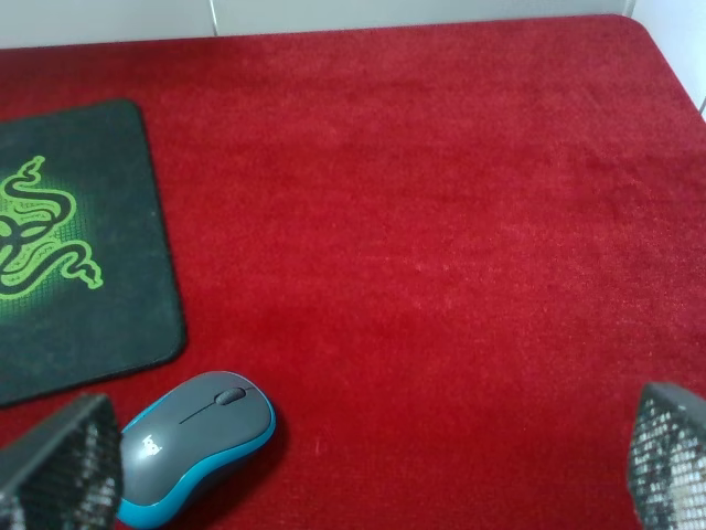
I need the distance from the fingertips to the mouse.
(A) 39.6 centimetres
(B) 62.5 centimetres
(C) 25.1 centimetres

C

